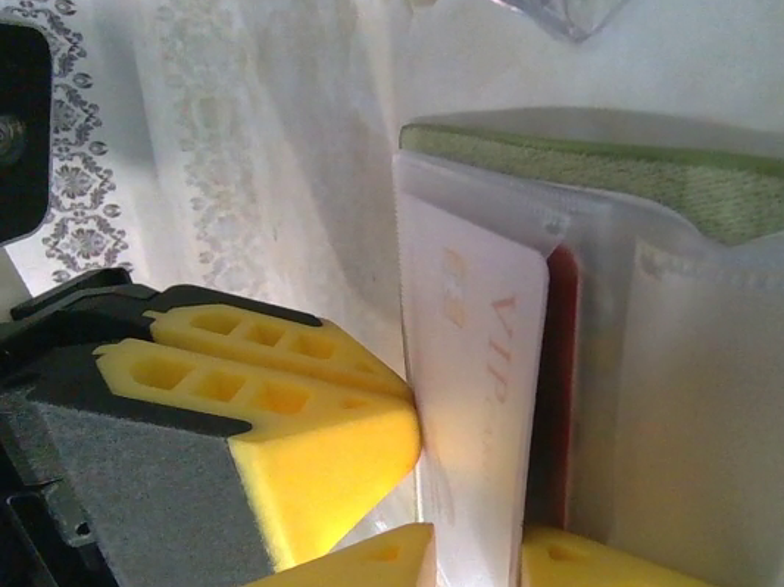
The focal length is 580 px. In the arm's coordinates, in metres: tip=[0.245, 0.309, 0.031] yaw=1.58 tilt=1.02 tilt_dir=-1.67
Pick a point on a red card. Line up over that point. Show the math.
Red card: at (561, 372)
Going straight down, the gripper lands at: (499, 542)
Error right in the picture ≈ 0.002 m
Error up in the picture ≈ 0.029 m
Picture right, in the arm's axes = (cos(yaw), sin(yaw)) = (cos(1.58), sin(1.58)) = (-0.009, 1.000)
Picture up, in the arm's axes = (-sin(yaw), cos(yaw)) = (-1.000, -0.009)
Move = error right × picture right + error up × picture up = 0.002 × (-0.009, 1.000) + 0.029 × (-1.000, -0.009) = (-0.029, 0.002) m
New position = tip + move = (0.245, 0.309) + (-0.029, 0.002) = (0.216, 0.311) m
Length of the move = √((-0.029)² + 0.002²) = 0.029 m
Lined up to begin with (within 0.02 m)? 0.029 ≥ 0.02, so no
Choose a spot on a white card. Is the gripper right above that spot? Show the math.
White card: at (471, 372)
Going straight down, the gripper lands at: (499, 542)
Error right in the picture ≈ -0.010 m
Error up in the picture ≈ 0.027 m
Picture right, in the arm's axes = (cos(yaw), sin(yaw)) = (cos(1.58), sin(1.58)) = (-0.009, 1.000)
Picture up, in the arm's axes = (-sin(yaw), cos(yaw)) = (-1.000, -0.009)
Move = error right × picture right + error up × picture up = -0.010 × (-0.009, 1.000) + 0.027 × (-1.000, -0.009) = (-0.027, -0.010) m
New position = tip + move = (0.245, 0.309) + (-0.027, -0.010) = (0.218, 0.299) m
Length of the move = √((-0.027)² + (-0.010)²) = 0.029 m
Lined up (within 0.02 m)? 0.029 ≥ 0.02, so no
